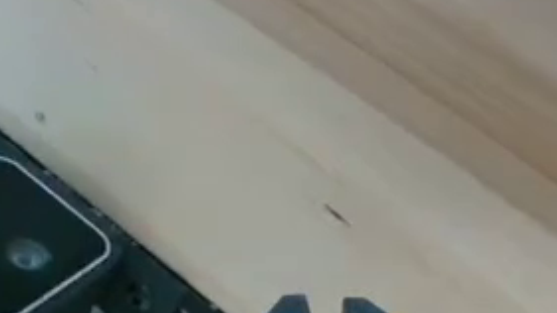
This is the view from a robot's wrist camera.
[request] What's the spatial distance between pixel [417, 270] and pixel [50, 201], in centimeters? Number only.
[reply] 9.7
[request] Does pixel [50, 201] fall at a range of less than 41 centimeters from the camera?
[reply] yes
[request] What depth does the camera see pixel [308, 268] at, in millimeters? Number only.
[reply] 164
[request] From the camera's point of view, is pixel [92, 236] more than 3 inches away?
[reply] yes
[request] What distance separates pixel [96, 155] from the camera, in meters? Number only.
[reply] 0.178
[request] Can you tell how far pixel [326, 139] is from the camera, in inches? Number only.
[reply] 6.1
